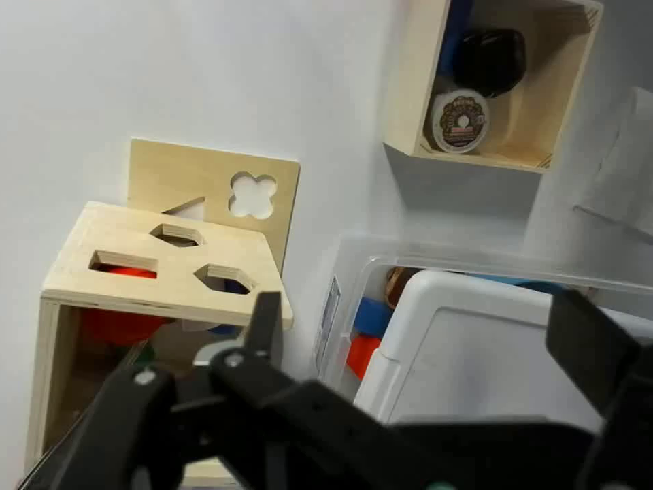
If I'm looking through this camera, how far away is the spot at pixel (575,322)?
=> 14.4 cm.
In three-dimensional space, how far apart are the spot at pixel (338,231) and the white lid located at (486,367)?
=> 17.3 cm.
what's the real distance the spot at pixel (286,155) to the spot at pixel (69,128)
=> 16.5 cm.
